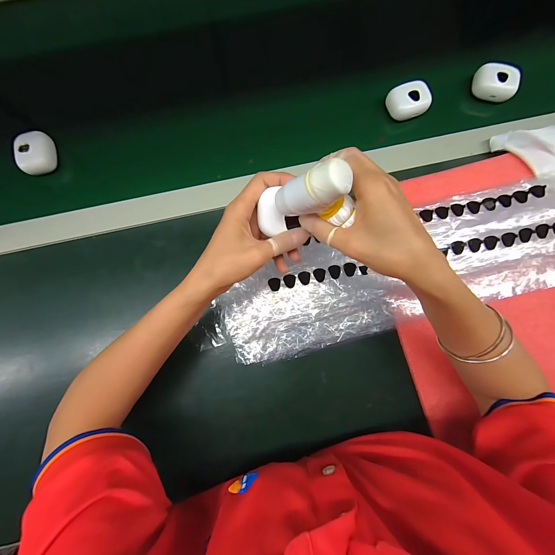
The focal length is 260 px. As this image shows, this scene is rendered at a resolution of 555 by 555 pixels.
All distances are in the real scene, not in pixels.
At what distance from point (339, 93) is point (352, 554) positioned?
3.197ft

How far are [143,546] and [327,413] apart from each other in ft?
0.669

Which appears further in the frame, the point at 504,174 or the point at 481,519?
the point at 504,174

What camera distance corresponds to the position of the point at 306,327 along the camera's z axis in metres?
0.331

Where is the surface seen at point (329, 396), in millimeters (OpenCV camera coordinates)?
(64, 146, 319)

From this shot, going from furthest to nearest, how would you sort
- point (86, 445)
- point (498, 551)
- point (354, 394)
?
point (354, 394), point (86, 445), point (498, 551)

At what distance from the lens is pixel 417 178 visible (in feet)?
1.154

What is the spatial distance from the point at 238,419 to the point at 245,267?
0.202 metres

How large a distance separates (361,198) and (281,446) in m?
0.285

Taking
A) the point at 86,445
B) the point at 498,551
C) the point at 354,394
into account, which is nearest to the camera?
the point at 498,551

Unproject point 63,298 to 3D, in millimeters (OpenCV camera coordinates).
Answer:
(-281, 28, 340)

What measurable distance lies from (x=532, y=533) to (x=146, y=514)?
0.847 ft

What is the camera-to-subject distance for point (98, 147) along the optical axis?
66.6 cm

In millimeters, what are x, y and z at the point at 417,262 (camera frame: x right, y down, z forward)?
(99, -11, 185)

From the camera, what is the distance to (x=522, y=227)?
12.50 inches

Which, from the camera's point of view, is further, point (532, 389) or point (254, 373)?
point (254, 373)

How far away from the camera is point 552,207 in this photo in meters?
0.320

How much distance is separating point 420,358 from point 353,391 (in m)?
0.093

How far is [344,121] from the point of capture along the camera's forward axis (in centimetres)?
82.9

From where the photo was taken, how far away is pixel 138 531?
0.184 metres

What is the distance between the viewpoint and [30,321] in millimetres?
336

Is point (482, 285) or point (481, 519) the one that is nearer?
point (481, 519)

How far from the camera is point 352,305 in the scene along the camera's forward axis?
13.09 inches
